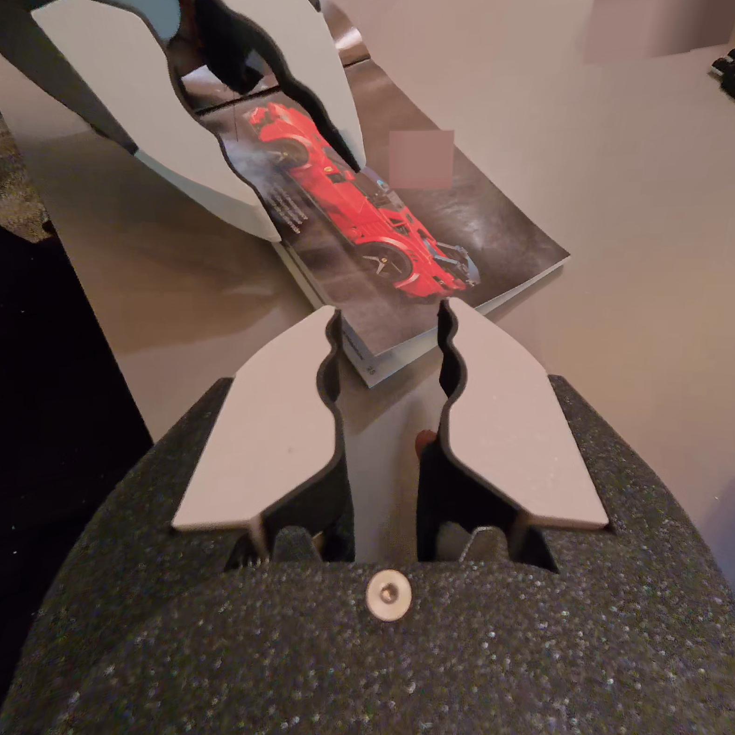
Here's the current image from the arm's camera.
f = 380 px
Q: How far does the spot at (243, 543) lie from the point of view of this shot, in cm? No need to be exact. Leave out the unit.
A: 7
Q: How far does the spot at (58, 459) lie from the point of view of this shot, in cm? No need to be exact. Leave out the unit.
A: 20
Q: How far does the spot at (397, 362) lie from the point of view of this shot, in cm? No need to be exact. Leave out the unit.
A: 17
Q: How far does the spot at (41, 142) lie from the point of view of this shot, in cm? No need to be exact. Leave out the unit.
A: 21
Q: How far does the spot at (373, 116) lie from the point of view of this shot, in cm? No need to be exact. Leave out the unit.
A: 22
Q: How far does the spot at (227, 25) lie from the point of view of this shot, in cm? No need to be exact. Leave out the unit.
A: 13
